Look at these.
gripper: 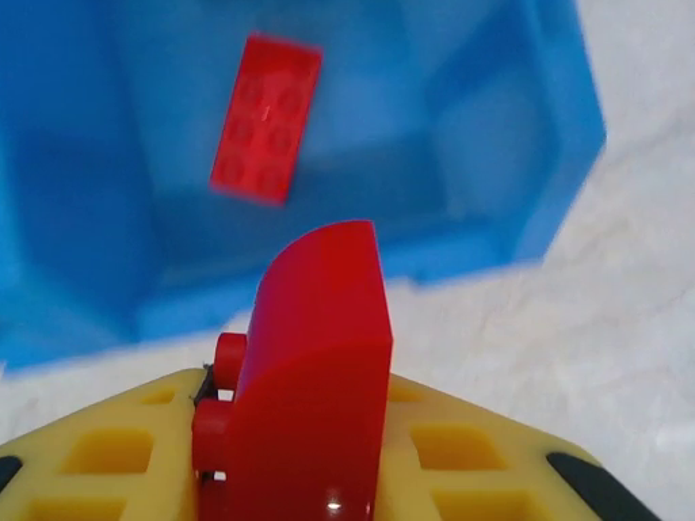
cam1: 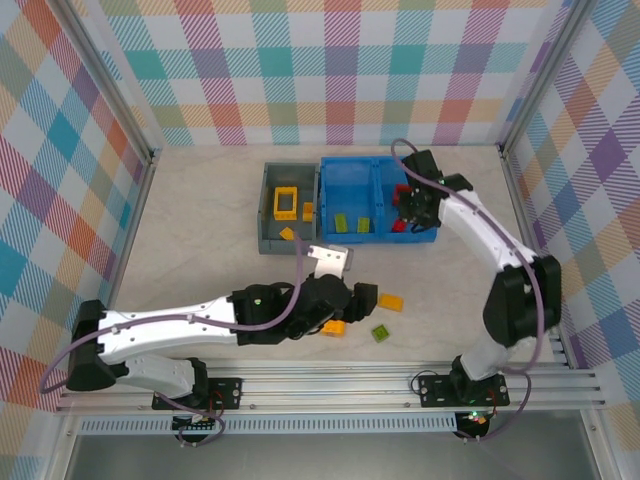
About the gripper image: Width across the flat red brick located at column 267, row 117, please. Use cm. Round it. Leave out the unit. 3
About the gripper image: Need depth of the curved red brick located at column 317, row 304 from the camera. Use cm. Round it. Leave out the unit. 6
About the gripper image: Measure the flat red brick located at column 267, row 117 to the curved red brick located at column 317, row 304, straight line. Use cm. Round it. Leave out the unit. 16
